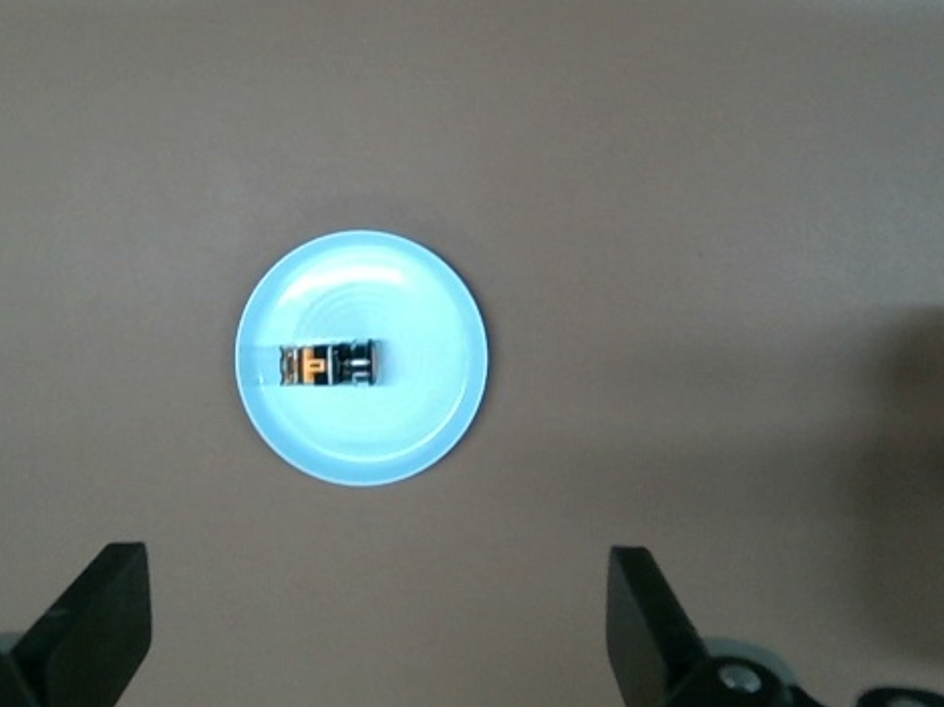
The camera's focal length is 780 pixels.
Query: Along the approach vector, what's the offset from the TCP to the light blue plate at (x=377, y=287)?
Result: About 42.3 cm
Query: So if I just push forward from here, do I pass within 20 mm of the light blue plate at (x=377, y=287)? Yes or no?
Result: No
